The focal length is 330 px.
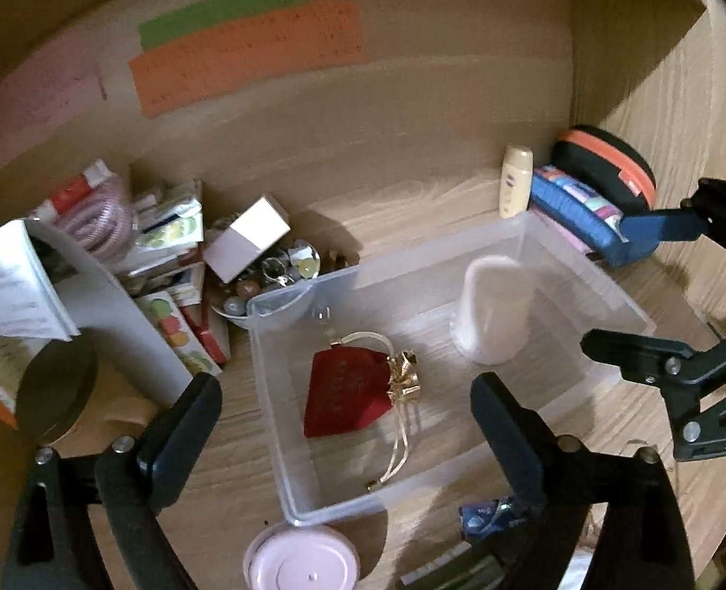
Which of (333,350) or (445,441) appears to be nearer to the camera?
(445,441)

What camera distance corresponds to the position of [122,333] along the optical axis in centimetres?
18.4

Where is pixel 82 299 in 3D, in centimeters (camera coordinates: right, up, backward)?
(-18.3, -0.5, -15.4)

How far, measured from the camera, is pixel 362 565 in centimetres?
15.1

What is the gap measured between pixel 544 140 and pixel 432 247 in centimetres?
29.8

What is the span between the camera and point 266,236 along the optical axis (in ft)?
0.806

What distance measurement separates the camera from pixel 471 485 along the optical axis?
18.3 centimetres

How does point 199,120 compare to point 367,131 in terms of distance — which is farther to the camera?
point 367,131

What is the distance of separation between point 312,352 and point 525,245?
223 mm

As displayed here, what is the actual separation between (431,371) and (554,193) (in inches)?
10.47

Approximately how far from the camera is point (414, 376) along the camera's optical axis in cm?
22.8

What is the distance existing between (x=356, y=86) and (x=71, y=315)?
1.007 ft

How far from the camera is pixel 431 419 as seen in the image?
22.4cm

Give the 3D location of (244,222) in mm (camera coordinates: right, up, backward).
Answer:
(-92, 56, -236)

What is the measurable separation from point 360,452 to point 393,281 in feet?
0.446

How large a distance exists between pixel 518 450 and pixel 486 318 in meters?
0.152

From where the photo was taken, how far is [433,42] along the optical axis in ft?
0.818

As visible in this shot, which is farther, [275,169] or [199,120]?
[275,169]

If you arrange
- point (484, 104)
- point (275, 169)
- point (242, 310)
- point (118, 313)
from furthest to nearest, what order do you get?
point (484, 104)
point (275, 169)
point (242, 310)
point (118, 313)

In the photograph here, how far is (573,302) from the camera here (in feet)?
0.788

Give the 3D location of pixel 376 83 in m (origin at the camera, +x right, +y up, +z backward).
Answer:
(0.016, 0.203, -0.264)

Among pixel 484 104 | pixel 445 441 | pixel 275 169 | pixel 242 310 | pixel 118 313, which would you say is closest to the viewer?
pixel 118 313

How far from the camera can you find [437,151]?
1.100 feet
